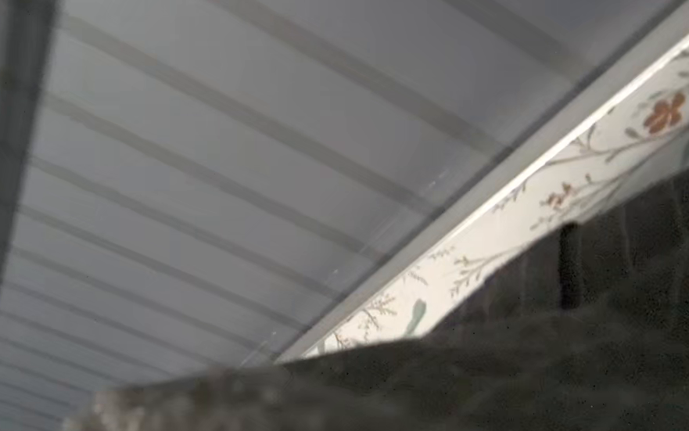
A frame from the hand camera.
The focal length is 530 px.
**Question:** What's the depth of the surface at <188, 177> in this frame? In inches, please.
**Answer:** 14.8 inches

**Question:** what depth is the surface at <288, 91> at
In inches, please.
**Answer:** 13.3 inches

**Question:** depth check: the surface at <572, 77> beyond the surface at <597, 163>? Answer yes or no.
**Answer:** yes

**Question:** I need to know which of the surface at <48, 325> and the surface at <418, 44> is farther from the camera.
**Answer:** the surface at <48, 325>

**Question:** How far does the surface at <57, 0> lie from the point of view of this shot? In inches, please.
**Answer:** 11.4 inches

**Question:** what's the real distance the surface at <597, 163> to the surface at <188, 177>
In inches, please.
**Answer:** 9.5 inches

